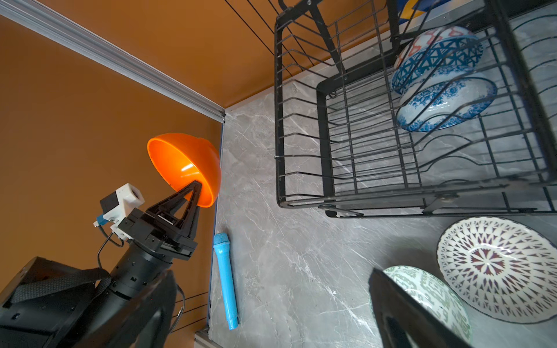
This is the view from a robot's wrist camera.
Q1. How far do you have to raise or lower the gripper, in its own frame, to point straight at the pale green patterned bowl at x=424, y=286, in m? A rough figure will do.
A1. 0.21m down

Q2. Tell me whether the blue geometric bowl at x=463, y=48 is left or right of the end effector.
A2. right

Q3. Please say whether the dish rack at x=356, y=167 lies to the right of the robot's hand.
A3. yes

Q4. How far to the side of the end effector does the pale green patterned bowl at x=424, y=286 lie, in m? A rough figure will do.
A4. 0.25m to the right

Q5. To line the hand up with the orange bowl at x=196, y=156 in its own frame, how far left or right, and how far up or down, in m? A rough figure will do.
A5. 0.10m to the left; 0.02m down

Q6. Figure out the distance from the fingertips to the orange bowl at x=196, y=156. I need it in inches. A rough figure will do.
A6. 9in

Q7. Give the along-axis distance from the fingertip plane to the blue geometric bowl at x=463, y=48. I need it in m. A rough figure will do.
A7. 0.24m

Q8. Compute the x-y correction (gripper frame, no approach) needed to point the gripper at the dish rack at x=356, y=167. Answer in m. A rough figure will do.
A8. 0.19m to the right; 0.10m down

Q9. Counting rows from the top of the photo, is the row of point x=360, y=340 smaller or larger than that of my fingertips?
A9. larger

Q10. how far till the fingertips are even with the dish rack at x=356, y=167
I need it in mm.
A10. 314mm

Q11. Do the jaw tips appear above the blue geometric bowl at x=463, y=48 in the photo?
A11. no

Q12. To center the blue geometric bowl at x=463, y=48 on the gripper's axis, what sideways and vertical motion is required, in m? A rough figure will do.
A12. 0.26m to the right; 0.10m up

